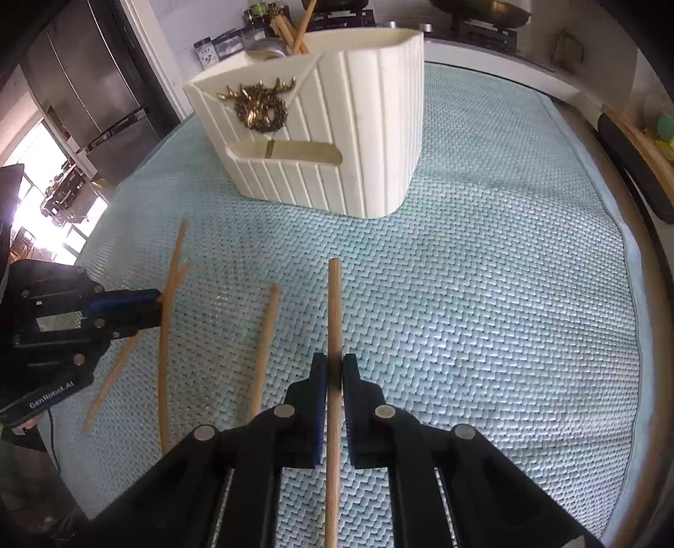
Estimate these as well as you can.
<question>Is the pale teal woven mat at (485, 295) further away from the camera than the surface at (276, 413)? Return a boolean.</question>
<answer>true</answer>
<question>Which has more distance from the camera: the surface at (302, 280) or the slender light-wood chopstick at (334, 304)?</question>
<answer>the surface at (302, 280)</answer>
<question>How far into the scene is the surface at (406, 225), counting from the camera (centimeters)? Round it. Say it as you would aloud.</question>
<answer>nineteen centimetres</answer>
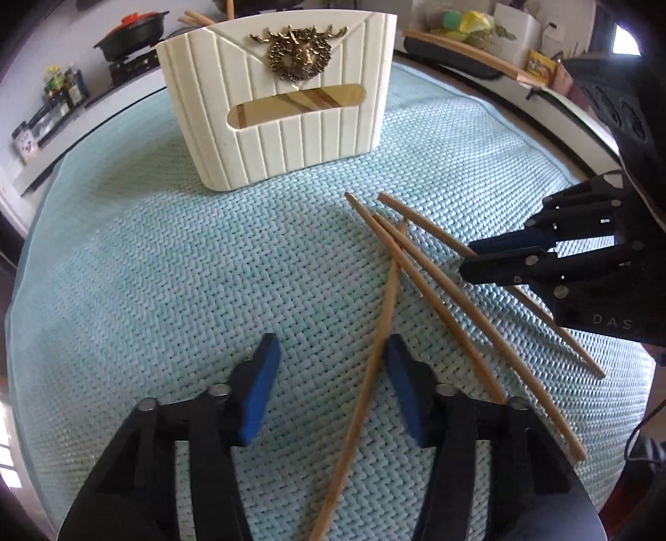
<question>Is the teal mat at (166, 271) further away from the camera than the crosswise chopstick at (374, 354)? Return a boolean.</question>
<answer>true</answer>
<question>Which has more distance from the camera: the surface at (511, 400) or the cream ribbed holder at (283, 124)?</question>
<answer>the cream ribbed holder at (283, 124)</answer>
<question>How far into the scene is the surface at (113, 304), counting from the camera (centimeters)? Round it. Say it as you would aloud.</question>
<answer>thirteen centimetres</answer>
